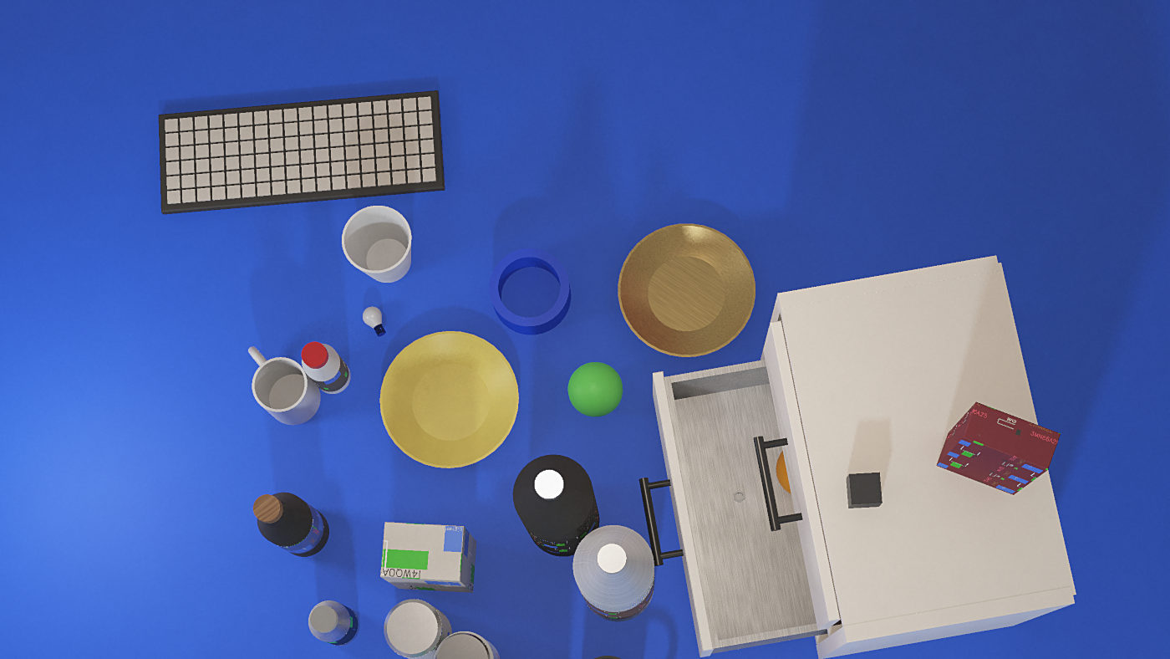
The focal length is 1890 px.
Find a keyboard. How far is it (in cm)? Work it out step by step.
Location: (301, 152)
Opposite edges: (160, 164), (441, 140)
Apparent size = sqrt((441 - 160)^2 + (164 - 140)^2) = 282 px
Real size ≈ 35.7 cm
Distance from the camera = focal length * real size / apparent size = 1890 * 35.7 / 282 = 239.3 cm
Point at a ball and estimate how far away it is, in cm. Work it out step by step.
Location: (595, 389)
Opposite edges: (568, 389), (622, 389)
Apparent size = 622 - 568 = 54 px
Real size ≈ 6.4 cm
Distance from the camera = focal length * real size / apparent size = 1890 * 6.4 / 54 = 224.0 cm
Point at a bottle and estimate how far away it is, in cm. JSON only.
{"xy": [325, 367], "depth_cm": 222.9}
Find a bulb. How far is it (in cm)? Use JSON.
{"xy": [373, 319], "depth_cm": 233.3}
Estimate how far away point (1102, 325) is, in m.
2.32
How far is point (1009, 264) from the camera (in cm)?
234.1
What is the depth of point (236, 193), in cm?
238.0
